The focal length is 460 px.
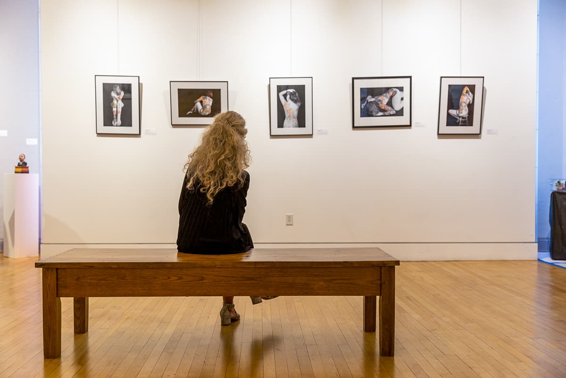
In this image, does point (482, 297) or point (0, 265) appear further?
point (0, 265)

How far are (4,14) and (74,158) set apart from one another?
2.66m

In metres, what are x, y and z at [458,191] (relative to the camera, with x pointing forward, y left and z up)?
(6.06, -2.32, -0.03)

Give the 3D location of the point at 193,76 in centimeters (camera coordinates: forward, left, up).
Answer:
(599, 117, 147)

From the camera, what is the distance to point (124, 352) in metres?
2.81

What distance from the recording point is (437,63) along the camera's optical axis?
6035 millimetres

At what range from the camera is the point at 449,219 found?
6047 millimetres

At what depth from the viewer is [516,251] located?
19.8ft

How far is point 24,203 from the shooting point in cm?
622

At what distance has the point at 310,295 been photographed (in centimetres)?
267

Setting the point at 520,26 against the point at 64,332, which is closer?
the point at 64,332

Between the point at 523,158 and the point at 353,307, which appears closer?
the point at 353,307

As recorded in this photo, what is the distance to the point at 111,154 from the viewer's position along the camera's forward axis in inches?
235

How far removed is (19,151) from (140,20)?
274cm

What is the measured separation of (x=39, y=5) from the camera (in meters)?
6.11

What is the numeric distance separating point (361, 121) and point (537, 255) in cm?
296

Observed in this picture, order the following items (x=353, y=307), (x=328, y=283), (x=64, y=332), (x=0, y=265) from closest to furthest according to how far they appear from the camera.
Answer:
1. (x=328, y=283)
2. (x=64, y=332)
3. (x=353, y=307)
4. (x=0, y=265)

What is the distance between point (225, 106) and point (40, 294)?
10.0 feet

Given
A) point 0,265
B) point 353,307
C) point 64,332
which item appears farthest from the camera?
point 0,265

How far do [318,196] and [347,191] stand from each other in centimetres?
38

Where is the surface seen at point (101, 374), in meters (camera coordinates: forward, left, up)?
(2.47, 0.98, -1.00)

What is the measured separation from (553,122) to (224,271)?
587 cm

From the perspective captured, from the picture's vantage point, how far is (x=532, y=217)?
6.07 meters
